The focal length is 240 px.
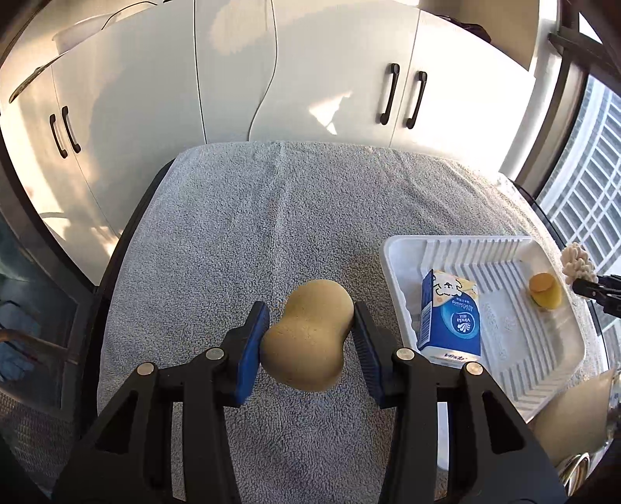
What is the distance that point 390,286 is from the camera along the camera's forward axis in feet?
0.549

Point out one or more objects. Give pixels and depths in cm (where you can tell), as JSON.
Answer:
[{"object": "tan peanut-shaped sponge", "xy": [309, 335], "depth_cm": 8.9}, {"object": "white jug", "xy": [571, 427]}, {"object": "blue tissue pack", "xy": [450, 322], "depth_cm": 15.0}, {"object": "grey towel", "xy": [272, 217], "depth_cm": 24.2}, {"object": "yellow sponge", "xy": [545, 293]}, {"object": "white tray", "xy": [392, 260]}]

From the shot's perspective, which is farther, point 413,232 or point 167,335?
point 413,232

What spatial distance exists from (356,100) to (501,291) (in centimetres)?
38.9

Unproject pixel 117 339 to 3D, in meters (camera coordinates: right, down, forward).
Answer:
(-0.160, 0.077, 0.143)

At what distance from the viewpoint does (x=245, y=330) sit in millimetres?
91

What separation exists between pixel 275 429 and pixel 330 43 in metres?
0.491

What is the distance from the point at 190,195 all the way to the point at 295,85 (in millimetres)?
265

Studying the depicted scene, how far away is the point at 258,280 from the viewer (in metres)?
0.196

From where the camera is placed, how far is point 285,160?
32.3cm

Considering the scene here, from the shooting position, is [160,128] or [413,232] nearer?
[413,232]

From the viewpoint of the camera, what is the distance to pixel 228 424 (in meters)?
0.120

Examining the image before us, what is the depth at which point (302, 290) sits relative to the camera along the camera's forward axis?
111 millimetres

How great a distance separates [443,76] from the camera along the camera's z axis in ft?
1.071

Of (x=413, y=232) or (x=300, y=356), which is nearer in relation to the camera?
(x=300, y=356)

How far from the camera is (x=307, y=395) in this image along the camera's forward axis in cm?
14.0

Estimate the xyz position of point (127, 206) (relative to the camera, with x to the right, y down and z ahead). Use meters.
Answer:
(-0.477, -0.110, 0.494)

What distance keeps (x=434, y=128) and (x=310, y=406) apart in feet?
1.780
